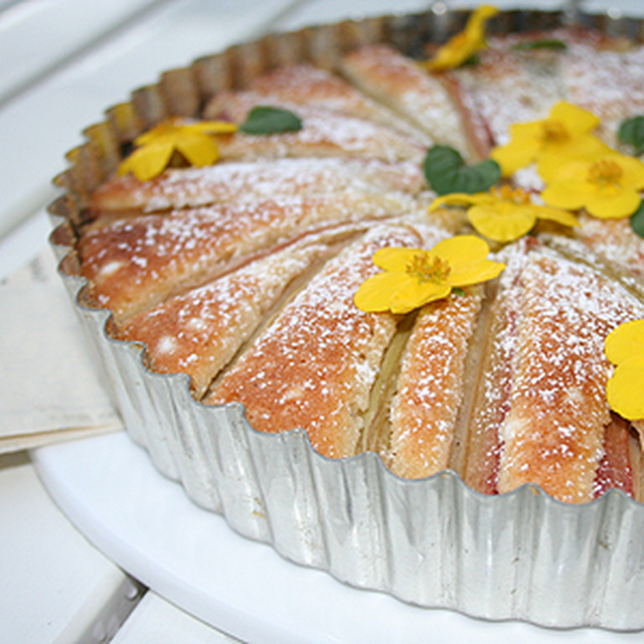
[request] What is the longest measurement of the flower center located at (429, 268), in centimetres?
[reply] approximately 1.1 cm
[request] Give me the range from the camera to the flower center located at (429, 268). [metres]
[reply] approximately 0.286 m
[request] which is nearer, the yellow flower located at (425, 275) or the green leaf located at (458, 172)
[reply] the yellow flower
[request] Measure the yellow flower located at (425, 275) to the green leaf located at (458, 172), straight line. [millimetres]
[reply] approximately 57 mm
